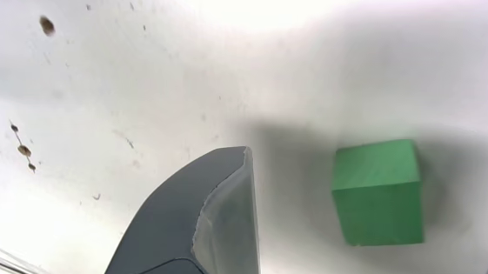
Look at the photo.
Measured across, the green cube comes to 40 mm.
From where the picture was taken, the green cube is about 161 mm away.
